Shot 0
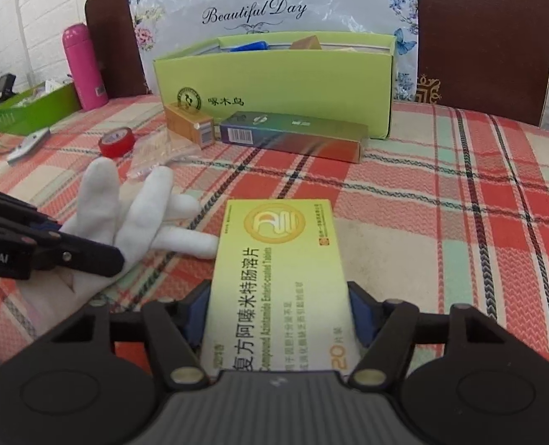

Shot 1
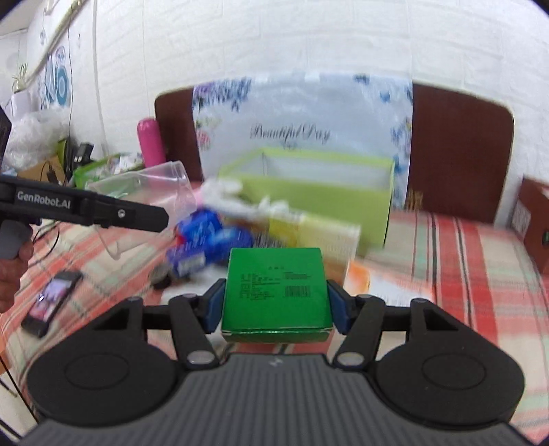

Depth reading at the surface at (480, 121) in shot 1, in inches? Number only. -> 12.3
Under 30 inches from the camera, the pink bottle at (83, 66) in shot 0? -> yes
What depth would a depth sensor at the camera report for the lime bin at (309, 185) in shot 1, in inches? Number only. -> 13.6
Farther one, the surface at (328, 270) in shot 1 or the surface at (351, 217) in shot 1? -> surface at (351, 217) in shot 1
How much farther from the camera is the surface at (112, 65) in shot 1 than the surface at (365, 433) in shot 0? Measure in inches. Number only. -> 23.0
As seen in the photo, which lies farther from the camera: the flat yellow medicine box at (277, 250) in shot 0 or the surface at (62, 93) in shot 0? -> surface at (62, 93) in shot 0
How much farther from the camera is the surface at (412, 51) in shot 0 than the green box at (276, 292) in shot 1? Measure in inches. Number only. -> 8.6
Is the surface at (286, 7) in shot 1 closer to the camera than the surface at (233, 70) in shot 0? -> no
